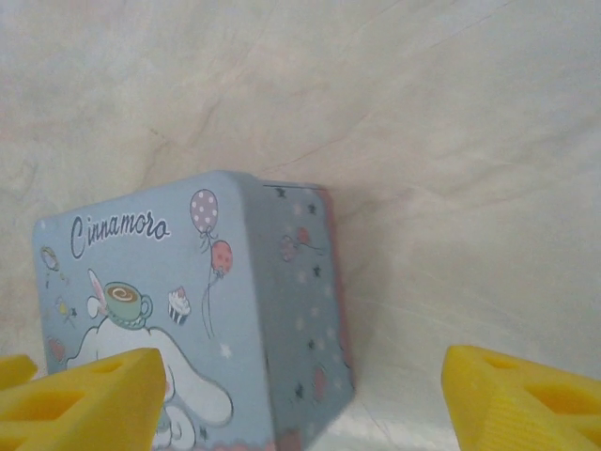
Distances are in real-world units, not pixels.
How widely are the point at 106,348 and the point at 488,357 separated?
0.18 meters

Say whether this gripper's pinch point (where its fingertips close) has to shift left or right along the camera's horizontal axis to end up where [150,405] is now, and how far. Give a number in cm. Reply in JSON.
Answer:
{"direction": "left", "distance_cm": 3.6}

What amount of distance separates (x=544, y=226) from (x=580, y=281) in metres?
0.03

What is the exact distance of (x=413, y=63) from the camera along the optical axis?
6.77 inches

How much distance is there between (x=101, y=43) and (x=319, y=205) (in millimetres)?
251

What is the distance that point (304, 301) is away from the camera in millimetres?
162

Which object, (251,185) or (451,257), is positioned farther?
(451,257)

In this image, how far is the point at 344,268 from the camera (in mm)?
197

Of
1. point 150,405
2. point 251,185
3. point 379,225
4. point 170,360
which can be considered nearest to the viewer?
point 150,405

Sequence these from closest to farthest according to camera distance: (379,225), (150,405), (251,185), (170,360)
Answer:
(150,405) → (251,185) → (170,360) → (379,225)

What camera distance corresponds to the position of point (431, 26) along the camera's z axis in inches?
6.56

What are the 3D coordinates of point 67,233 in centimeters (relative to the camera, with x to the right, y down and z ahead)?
(-12.7, 0.4, 20.3)

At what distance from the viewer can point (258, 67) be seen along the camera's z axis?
0.22 meters

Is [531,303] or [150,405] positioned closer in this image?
[150,405]

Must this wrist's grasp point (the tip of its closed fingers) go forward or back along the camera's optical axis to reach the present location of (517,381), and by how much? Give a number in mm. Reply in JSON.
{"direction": "back", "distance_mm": 22}

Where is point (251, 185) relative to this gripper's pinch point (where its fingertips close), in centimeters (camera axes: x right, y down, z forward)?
(-1.9, -5.1, 4.9)

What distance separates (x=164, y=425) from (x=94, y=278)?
0.08 metres

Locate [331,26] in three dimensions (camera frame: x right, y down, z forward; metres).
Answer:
(0.018, -0.105, 0.193)

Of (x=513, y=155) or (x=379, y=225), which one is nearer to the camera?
(x=513, y=155)

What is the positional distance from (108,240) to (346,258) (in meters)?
0.12

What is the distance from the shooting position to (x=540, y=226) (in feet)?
0.49

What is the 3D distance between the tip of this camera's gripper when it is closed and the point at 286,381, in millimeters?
57

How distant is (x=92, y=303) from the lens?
0.19m

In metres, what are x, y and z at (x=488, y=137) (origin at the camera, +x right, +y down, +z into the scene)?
(0.083, -0.038, 0.157)

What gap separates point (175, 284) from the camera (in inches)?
6.18

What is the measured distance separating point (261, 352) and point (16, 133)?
0.42 metres

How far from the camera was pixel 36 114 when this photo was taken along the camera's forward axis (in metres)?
0.37
